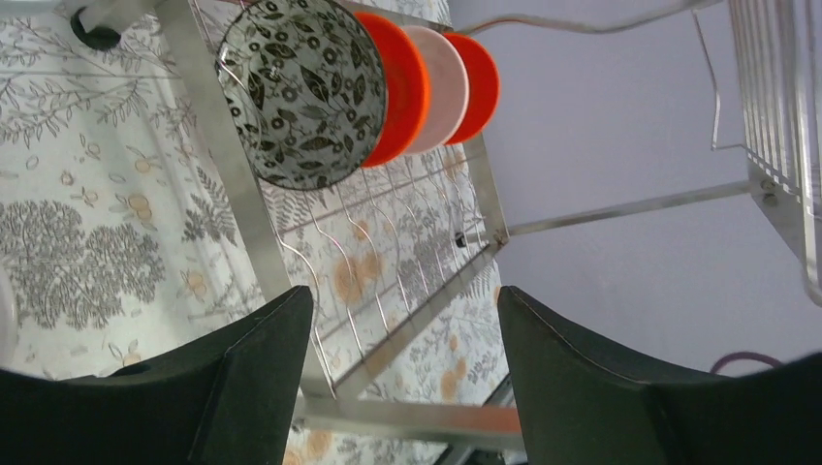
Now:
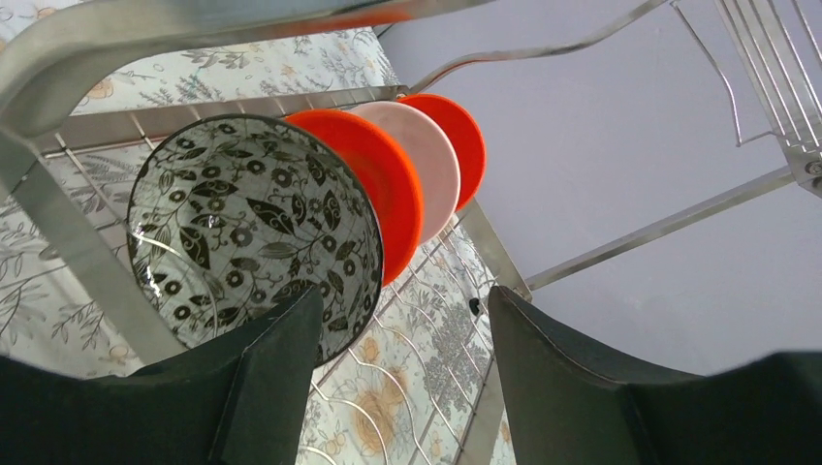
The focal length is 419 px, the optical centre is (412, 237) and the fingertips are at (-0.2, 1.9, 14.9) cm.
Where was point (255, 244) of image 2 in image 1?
[298, 103]
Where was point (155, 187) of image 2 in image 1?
[242, 33]
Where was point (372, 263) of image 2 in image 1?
[376, 133]
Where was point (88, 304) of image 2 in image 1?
[174, 109]
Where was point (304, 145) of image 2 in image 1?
[352, 29]
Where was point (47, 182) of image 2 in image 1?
[180, 3]
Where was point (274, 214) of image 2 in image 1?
[317, 84]
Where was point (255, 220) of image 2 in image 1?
[302, 84]
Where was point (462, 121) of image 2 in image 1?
[486, 66]
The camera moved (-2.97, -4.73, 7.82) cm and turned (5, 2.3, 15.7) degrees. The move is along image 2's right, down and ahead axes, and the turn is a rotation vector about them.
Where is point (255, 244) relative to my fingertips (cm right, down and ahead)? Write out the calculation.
In image 1: (298, 103)
Lens distortion: small
With the camera's turn undone = (298, 103) rotated by (-5, -2.3, -15.7) degrees = (255, 178)
Parallax in y = 178 - 244 = -66 px
Pixels from centre = 178 - 237 = -59 px
Depth = (focal length × move down - pixels from centre × move ahead) / parallax = (419 × (-4.73) - (-59) × 7.82) / (-66) = (-1981.87 - (-461.38)) / (-66) = -1520.49 / (-66) = 23.0 cm
Right of the camera = (x - centre x) × depth / focal length = (255 - 412) × 23.0 / 419 = -8.6 cm
Down from the camera = (y - centre y) × depth / focal length = (244 - 237) × 23.0 / 419 = 0.4 cm
From the fingertips = (right, down, depth) - fingertips = (-8.6, 0.4, 23.0) - (-0.2, 1.9, 14.9) = (-8.4, -1.5, 8.1) cm
If I closed now, would that point be between the fingertips? no
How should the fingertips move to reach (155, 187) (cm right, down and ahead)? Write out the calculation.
In image 1: (242, 33)
Lens distortion: small
With the camera's turn undone = (242, 33) rotated by (-5, -2.3, -15.7) degrees = (185, 127)
Parallax in y = 127 - 187 = -60 px
Pixels from centre = 127 - 237 = -110 px
Depth = (focal length × move down - pixels from centre × move ahead) / parallax = (419 × (-4.73) - (-110) × 7.82) / (-60) = (-1981.87 - (-860.2)) / (-60) = -1121.67 / (-60) = 18.7 cm
Right of the camera = (x - centre x) × depth / focal length = (155 - 412) × 18.7 / 419 = -11.5 cm
Down from the camera = (y - centre y) × depth / focal length = (187 - 237) × 18.7 / 419 = -2.2 cm
From the fingertips = (right, down, depth) - fingertips = (-11.5, -2.2, 18.7) - (-0.2, 1.9, 14.9) = (-11.3, -4.1, 3.8) cm
If I closed now, would that point be between the fingertips? no
